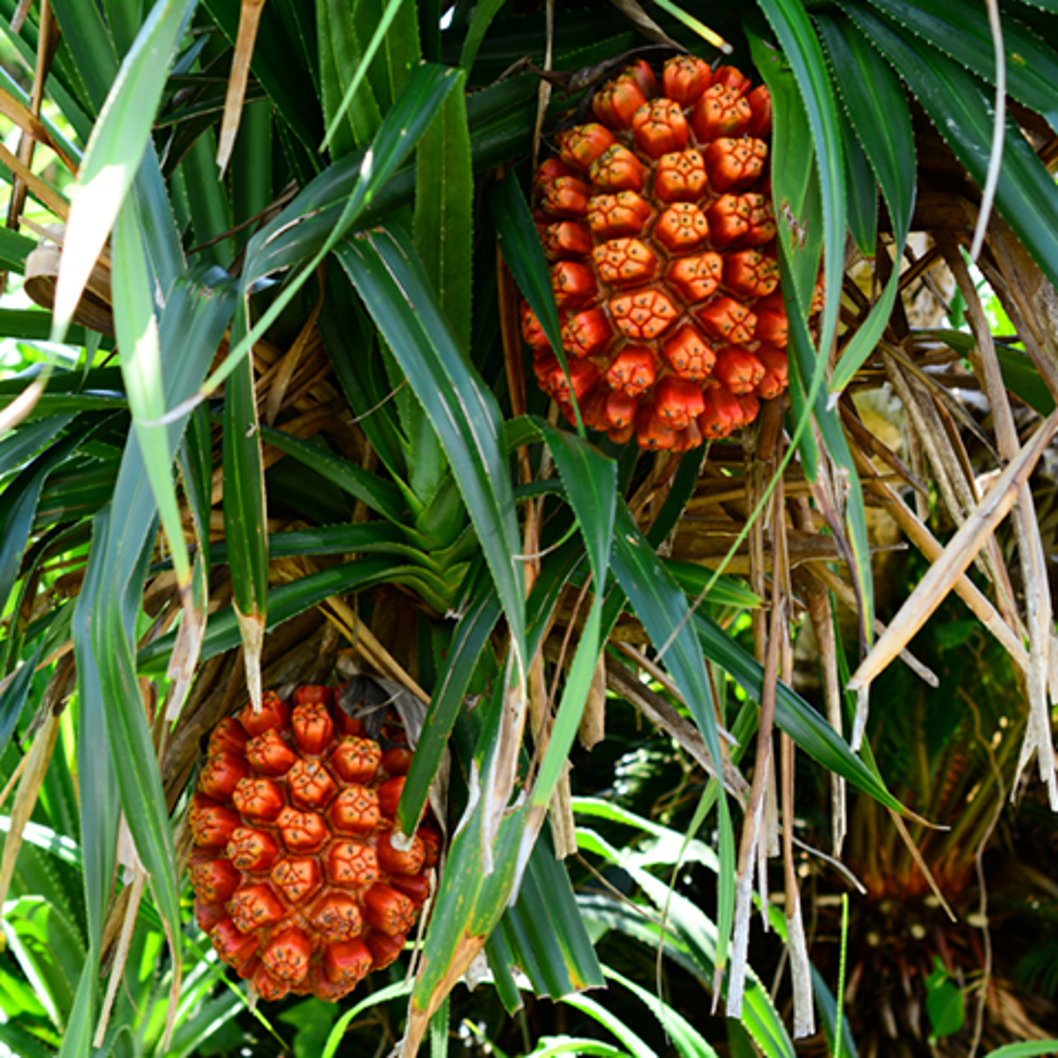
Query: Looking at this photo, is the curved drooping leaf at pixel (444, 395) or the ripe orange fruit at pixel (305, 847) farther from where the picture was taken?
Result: The ripe orange fruit
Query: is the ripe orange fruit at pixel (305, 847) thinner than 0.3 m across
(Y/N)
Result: Y
